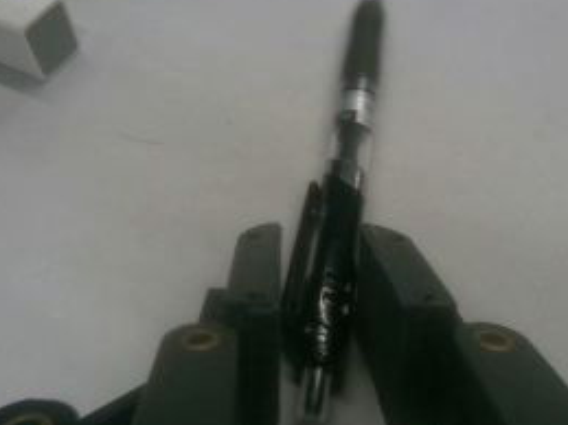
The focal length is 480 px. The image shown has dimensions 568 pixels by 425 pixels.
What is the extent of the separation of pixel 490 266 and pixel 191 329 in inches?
3.26

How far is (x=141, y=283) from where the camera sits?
114 millimetres

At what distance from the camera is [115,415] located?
5.9 cm

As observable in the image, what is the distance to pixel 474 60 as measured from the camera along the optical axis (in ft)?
0.535

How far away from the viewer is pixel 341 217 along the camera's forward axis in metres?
0.096

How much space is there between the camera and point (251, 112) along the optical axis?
0.481ft

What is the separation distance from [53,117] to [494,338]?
13.4 centimetres

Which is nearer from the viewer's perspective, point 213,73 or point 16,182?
point 16,182

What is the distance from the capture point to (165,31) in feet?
0.548

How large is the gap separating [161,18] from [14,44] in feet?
0.167

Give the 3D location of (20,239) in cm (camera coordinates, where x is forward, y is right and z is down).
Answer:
(12.0, -6.7, 0.7)

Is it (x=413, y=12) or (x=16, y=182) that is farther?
(x=413, y=12)

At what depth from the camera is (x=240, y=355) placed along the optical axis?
66 mm

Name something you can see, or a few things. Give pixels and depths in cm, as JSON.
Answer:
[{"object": "black pen", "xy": [345, 198], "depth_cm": 10.0}]

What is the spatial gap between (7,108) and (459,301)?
5.53 inches

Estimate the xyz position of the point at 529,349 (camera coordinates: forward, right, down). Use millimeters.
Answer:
(64, 33, 19)

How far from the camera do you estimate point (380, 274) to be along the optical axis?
79 millimetres

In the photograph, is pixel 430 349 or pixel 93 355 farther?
pixel 93 355
